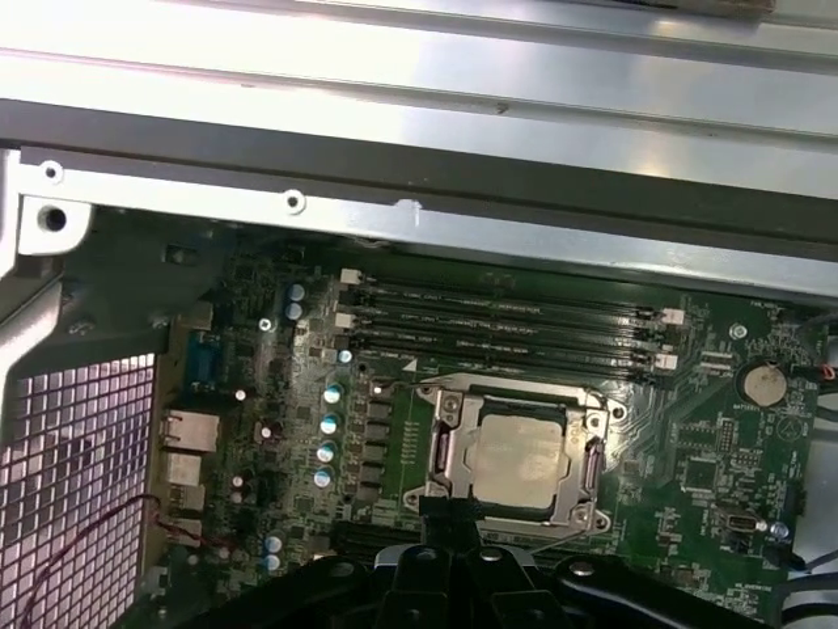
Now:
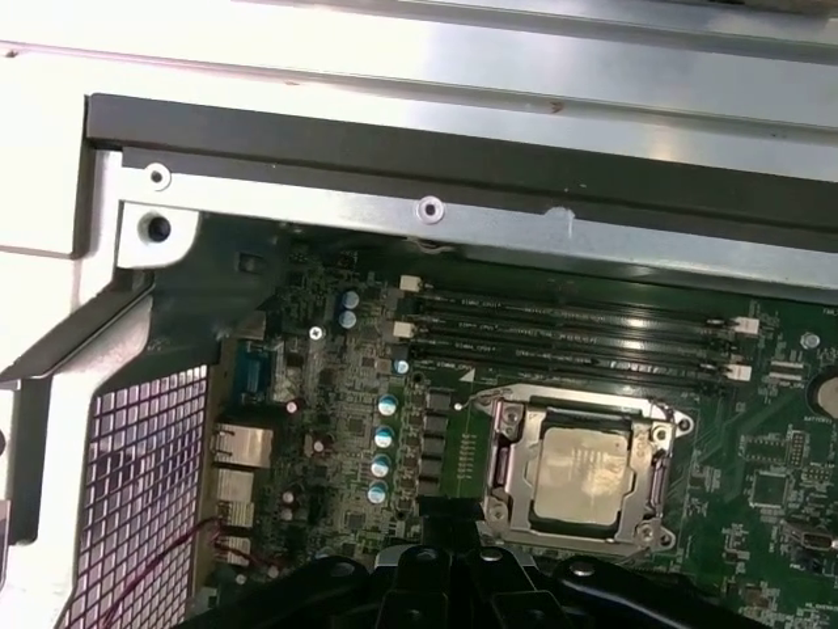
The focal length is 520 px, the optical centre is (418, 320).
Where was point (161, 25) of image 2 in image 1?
[119, 29]
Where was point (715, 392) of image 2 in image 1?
[645, 381]
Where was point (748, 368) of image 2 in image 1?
[675, 358]
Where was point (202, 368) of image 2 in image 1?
[148, 357]
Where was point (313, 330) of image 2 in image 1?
[262, 322]
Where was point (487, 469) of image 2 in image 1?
[428, 455]
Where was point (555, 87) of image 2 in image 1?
[505, 88]
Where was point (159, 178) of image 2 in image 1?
[53, 174]
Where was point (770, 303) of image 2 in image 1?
[700, 295]
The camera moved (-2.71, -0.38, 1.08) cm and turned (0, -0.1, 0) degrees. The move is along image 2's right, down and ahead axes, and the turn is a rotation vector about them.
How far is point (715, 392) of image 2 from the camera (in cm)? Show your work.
Same point in image 1: (645, 381)
Lens distortion: small
With the camera's turn undone = (645, 381) rotated by (0, 0.1, 0) degrees = (646, 381)
Shift in x = 646 − 715 = -69 px
Pixels from centre = 646 − 418 = 228 px
Depth = (focal length × move right − pixels from centre × move ahead) ÷ shift = (520 × (-2.71) − 228 × 1.08) ÷ (-69) = (-1409.2 − 246.24) ÷ (-69) = -1655.44 ÷ (-69) = 24.0 cm
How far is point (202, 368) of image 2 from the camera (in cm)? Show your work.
Same point in image 1: (148, 357)
Lens distortion: small
With the camera's turn undone = (148, 357) rotated by (0, 0.1, 0) degrees = (149, 357)
Shift in x = 149 − 202 = -53 px
Pixels from centre = 149 − 418 = -269 px
Depth = (focal length × move right − pixels from centre × move ahead) ÷ shift = (520 × (-2.71) − (-269) × 1.08) ÷ (-53) = (-1409.2 − (-290.52)) ÷ (-53) = -1118.68 ÷ (-53) = 21.1 cm
